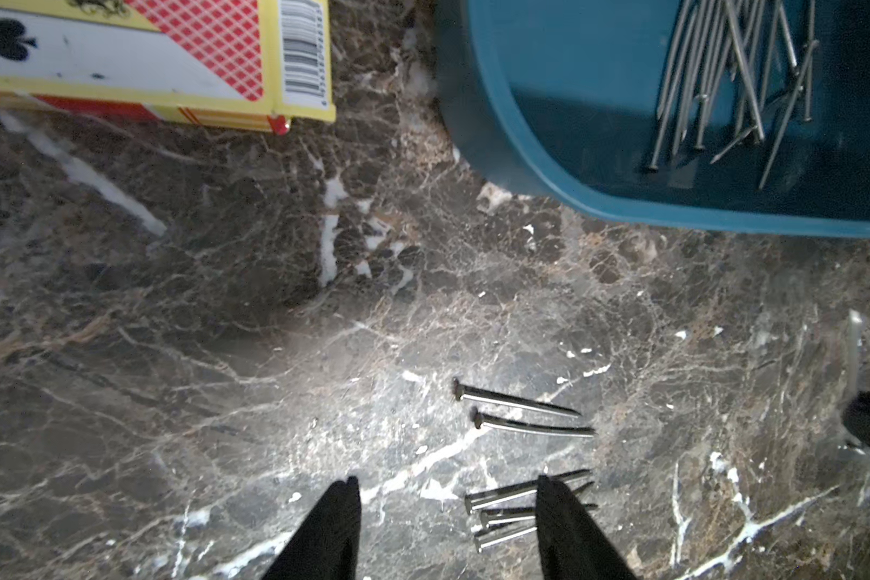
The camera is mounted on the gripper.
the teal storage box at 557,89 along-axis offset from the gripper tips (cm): 11.5
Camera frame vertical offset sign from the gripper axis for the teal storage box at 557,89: up
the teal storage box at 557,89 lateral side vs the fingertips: right
